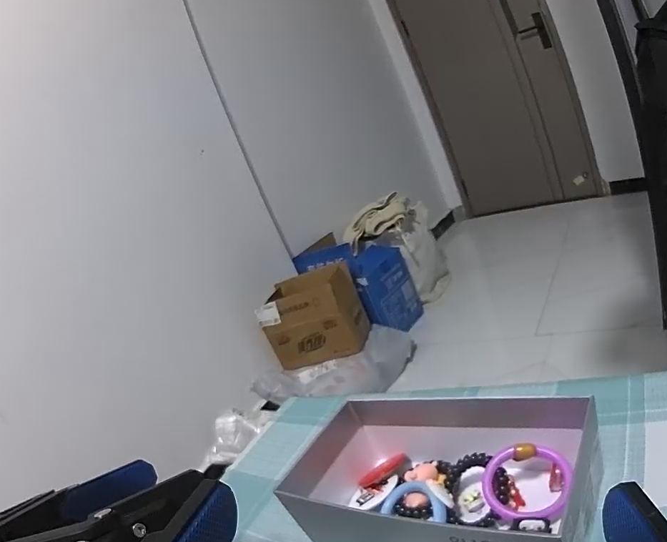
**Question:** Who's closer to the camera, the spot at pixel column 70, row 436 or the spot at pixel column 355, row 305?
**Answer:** the spot at pixel column 70, row 436

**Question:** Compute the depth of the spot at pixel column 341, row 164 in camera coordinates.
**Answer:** 1.87 m

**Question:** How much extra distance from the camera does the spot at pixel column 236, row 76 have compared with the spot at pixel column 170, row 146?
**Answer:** 0.24 m

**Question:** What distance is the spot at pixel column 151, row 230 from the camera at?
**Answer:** 1.15 m

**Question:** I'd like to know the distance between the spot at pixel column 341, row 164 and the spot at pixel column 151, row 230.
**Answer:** 0.95 m

